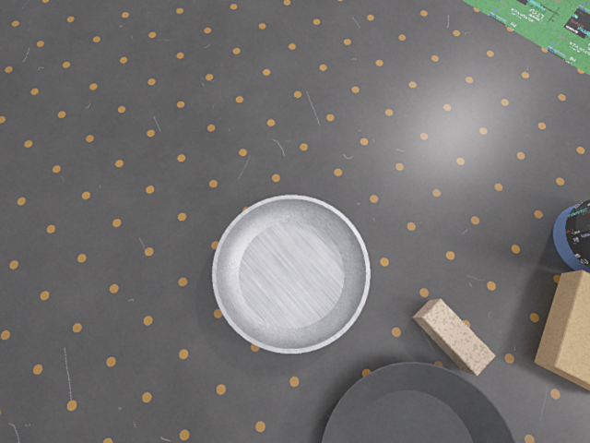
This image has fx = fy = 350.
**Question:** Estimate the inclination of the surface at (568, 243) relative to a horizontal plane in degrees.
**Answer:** 89 deg

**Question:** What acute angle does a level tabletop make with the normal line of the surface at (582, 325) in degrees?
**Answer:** 90 deg

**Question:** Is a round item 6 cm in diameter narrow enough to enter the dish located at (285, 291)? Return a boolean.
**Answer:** true

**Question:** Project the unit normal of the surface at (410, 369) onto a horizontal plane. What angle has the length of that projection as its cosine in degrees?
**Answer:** 50 deg

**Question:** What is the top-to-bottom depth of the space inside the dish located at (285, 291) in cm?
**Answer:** 2 cm

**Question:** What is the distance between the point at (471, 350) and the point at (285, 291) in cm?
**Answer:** 15 cm

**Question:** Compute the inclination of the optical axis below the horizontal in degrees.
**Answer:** 74 deg

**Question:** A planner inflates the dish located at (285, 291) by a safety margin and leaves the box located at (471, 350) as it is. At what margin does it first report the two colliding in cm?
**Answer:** 5 cm

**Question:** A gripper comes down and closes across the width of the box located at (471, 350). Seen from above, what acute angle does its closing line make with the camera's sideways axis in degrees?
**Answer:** 41 deg

